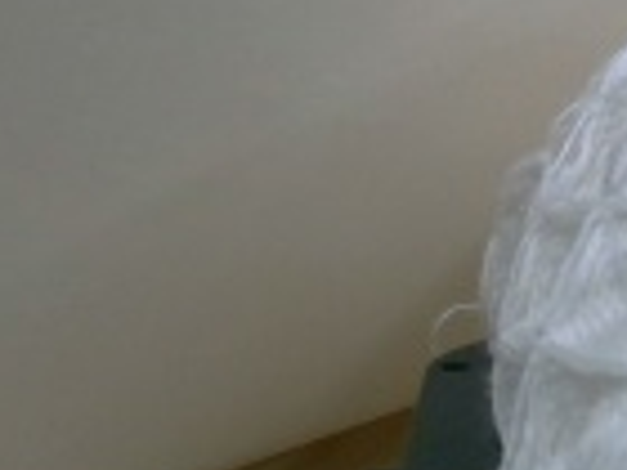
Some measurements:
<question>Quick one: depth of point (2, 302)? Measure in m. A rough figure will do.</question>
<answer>0.15 m</answer>
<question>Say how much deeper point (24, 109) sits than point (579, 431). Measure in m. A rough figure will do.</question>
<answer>0.06 m</answer>
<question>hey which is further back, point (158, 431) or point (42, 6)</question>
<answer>point (158, 431)</answer>
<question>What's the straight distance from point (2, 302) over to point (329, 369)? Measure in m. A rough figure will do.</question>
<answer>0.05 m</answer>
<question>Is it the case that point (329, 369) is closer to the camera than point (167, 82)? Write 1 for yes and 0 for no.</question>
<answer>0</answer>
